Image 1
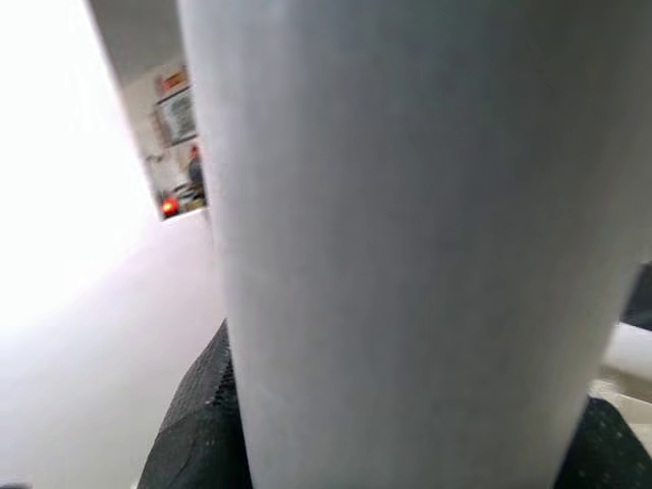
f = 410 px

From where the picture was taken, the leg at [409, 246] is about 0.045 m away.
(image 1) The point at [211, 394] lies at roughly 0.064 m from the camera.
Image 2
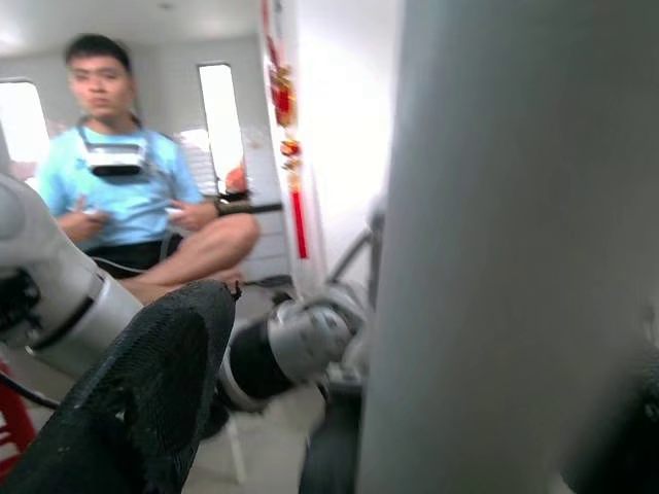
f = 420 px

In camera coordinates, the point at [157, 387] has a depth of 0.067 m.
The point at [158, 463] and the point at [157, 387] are 0.012 m apart.
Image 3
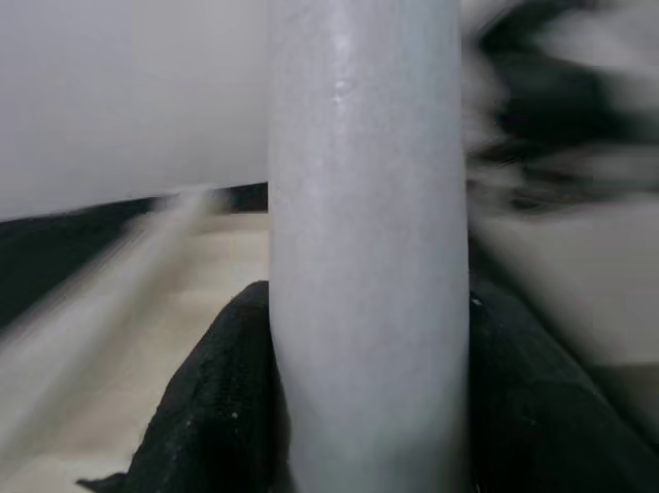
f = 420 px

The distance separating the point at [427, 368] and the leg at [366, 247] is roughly 0.020 m.
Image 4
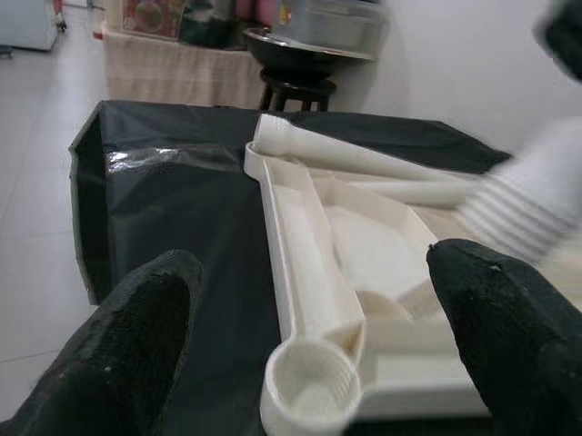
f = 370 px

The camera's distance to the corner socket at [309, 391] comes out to 0.191 m.
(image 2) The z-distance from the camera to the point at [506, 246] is 0.068 m.
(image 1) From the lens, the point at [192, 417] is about 0.062 m away.
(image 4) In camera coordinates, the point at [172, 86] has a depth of 1.238 m.
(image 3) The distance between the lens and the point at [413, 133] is 0.062 m.
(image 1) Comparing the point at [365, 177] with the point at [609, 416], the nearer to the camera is the point at [365, 177].
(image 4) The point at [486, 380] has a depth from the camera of 0.074 m.
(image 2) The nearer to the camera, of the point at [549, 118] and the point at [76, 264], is the point at [549, 118].
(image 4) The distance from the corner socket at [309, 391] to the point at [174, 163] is 0.345 m.
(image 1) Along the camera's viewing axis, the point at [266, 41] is 0.042 m out.
